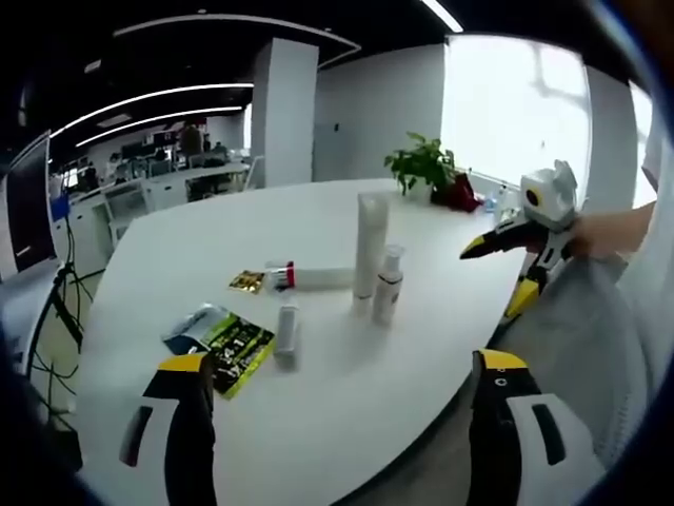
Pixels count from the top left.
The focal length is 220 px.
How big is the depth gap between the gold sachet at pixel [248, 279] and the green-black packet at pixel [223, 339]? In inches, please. The gold sachet at pixel [248, 279] is farther by 5.4 inches.
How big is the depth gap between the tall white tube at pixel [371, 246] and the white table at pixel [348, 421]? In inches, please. The tall white tube at pixel [371, 246] is farther by 4.2 inches.
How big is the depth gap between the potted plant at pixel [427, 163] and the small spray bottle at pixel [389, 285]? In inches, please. The potted plant at pixel [427, 163] is farther by 25.7 inches.
